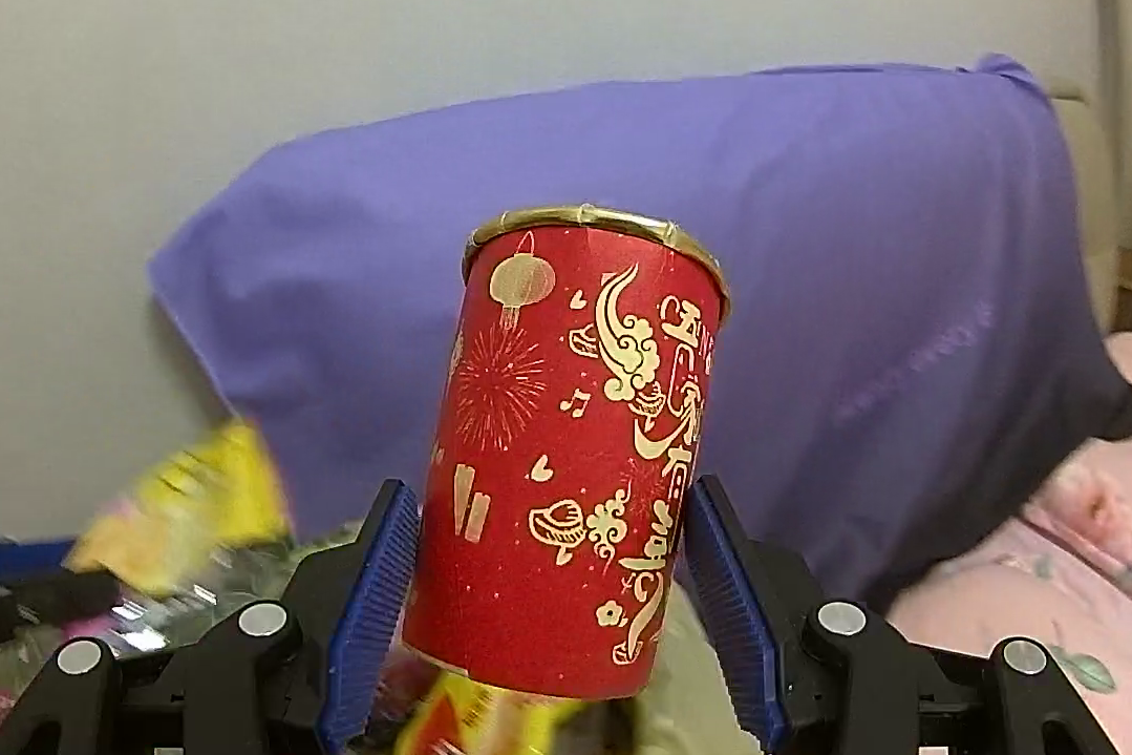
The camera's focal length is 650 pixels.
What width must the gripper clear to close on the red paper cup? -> About 46 millimetres.
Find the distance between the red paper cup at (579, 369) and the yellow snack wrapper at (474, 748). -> About 200 millimetres.
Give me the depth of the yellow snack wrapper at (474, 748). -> About 221 millimetres.
